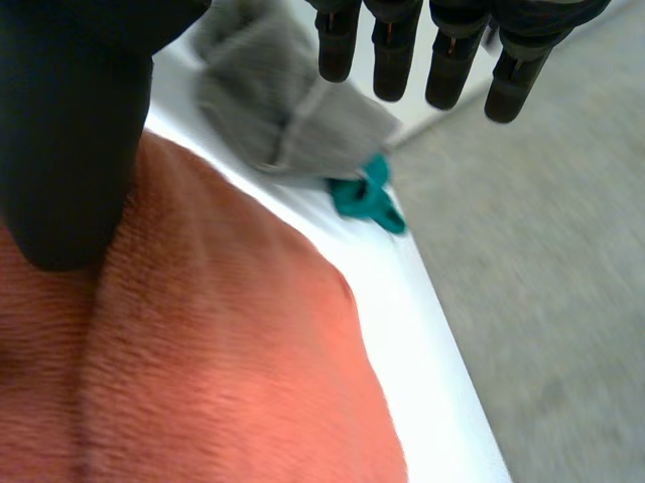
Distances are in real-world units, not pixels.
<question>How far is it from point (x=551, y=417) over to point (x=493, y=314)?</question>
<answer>6.7 inches</answer>
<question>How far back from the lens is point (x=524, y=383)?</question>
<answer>24.1 inches</answer>
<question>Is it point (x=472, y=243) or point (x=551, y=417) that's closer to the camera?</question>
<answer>point (x=551, y=417)</answer>
